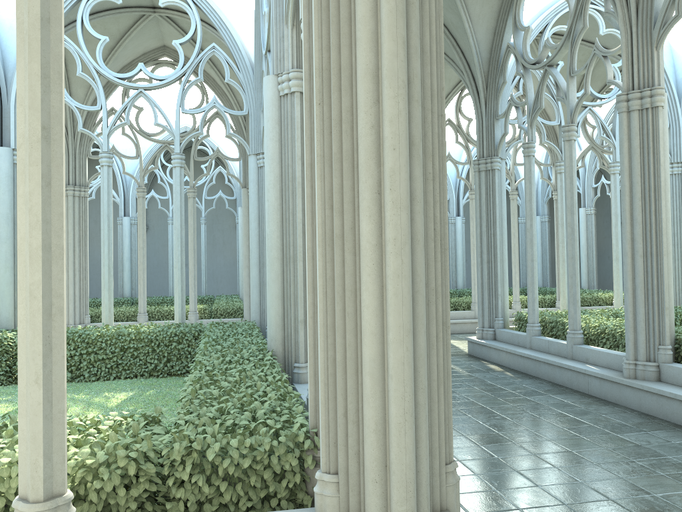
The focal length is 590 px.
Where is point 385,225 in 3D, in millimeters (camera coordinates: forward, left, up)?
(2830, -212, 145)

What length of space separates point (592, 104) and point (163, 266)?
811 inches

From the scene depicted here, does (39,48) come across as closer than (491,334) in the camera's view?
Yes

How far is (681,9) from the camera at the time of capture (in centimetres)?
718

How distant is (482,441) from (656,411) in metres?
2.44

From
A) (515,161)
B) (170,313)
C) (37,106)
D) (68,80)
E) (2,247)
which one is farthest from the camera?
(515,161)

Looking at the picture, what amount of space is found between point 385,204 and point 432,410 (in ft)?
3.52

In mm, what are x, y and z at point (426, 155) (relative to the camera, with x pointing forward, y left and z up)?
(3025, -438, 517)

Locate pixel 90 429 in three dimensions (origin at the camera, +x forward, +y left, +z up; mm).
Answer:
(3610, 1533, -1056)

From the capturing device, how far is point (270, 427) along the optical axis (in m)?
3.81

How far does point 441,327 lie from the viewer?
9.99 feet

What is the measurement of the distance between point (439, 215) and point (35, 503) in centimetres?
233

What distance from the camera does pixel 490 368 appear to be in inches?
421

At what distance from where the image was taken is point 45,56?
9.00 ft

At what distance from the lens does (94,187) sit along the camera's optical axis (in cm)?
2315

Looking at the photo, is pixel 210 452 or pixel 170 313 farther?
pixel 170 313

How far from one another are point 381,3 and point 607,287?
2868cm

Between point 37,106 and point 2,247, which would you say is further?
point 2,247

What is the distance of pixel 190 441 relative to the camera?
335 cm

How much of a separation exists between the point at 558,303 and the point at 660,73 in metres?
10.9

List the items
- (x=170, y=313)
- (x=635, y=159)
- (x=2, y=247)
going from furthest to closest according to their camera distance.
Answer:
(x=170, y=313) → (x=2, y=247) → (x=635, y=159)

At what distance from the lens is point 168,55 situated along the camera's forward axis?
616 inches

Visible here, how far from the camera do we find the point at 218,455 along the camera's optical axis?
11.2ft
